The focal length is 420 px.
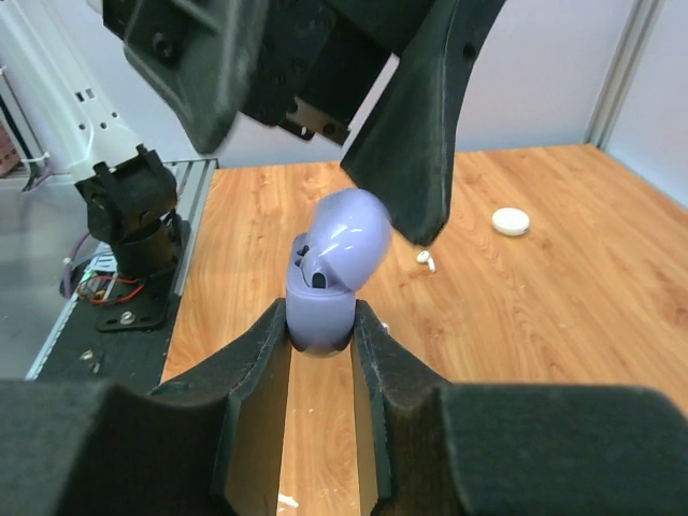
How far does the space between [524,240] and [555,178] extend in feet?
0.658

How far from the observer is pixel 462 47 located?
5.97 inches

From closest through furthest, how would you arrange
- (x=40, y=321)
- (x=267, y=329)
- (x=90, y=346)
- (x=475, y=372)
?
(x=267, y=329) < (x=475, y=372) < (x=90, y=346) < (x=40, y=321)

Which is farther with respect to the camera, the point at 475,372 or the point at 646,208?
the point at 646,208

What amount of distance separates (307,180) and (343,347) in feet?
1.946

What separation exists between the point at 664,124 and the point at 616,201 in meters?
0.167

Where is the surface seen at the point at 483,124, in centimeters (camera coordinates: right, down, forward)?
(26.4, -24.3, 77.2)

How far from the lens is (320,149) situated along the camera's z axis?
2.488ft

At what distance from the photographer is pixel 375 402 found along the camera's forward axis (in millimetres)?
75

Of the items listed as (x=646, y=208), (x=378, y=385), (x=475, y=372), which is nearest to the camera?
(x=378, y=385)

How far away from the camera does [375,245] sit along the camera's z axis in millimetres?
117

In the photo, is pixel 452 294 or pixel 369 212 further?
pixel 452 294

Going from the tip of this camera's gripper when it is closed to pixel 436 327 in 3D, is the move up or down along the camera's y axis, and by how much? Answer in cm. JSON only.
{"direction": "down", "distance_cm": 5.6}

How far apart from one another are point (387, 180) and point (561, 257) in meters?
0.464

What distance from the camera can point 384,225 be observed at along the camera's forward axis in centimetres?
12.0

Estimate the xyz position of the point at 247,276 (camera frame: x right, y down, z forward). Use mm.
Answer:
(-113, 26, 509)

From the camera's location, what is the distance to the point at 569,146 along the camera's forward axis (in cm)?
78.6

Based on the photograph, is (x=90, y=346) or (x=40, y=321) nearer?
(x=90, y=346)

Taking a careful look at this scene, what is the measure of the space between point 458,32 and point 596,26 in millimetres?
730

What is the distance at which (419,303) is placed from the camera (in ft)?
1.537

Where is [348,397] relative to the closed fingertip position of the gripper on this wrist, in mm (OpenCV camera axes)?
(14, 109, 228)

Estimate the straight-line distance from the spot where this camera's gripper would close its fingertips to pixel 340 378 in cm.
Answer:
26.3

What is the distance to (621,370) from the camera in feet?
1.292

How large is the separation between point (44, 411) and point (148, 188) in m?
0.436

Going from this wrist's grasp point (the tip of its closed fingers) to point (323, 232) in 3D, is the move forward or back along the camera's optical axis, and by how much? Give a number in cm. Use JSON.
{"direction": "back", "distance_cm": 3.0}

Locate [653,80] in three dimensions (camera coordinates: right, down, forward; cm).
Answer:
(51.1, -28.7, 67.7)

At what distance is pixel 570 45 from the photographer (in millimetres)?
704
